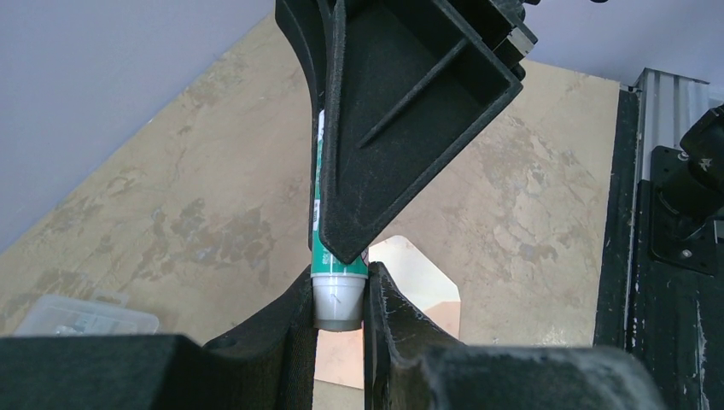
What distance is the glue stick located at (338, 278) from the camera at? 115mm.
